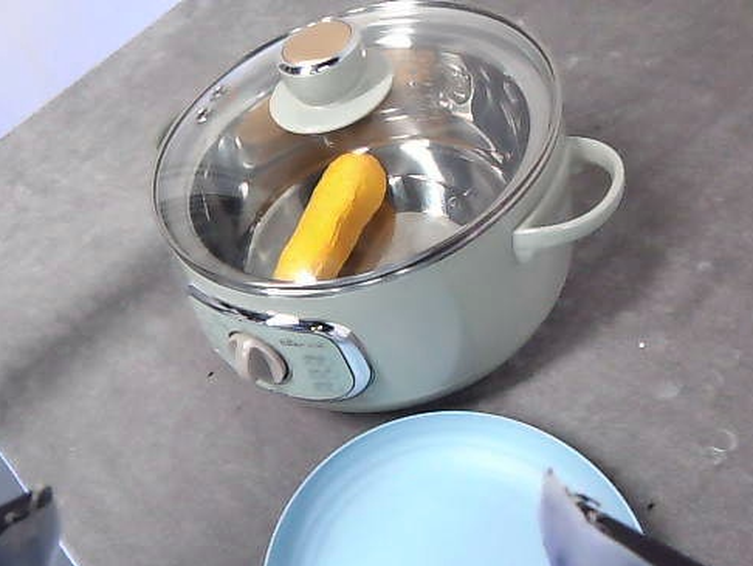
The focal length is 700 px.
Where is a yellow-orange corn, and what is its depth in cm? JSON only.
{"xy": [332, 214], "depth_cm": 44.9}
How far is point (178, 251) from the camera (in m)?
0.40
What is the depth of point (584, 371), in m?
0.42
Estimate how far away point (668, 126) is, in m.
0.51
